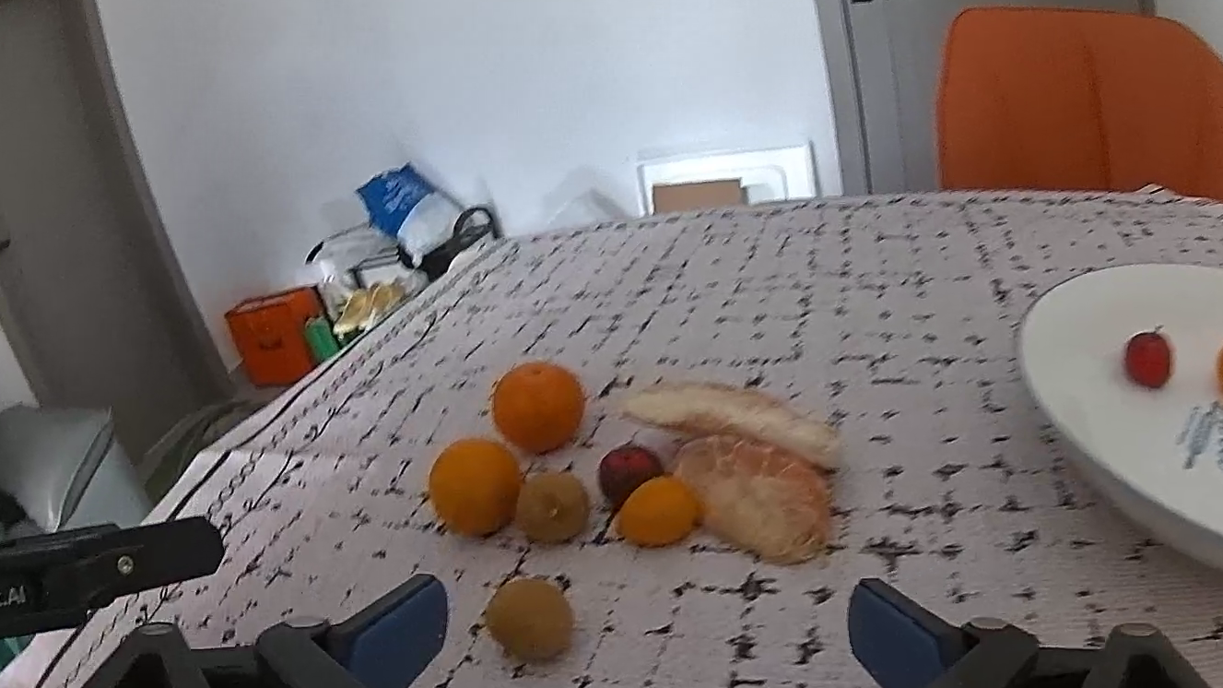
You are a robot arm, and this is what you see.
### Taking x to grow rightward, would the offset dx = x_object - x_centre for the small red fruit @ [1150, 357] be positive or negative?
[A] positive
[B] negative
A

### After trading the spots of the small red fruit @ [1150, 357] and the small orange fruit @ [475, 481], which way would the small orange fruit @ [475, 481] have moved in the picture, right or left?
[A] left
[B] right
B

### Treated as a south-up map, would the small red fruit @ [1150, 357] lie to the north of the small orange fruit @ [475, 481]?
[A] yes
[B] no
B

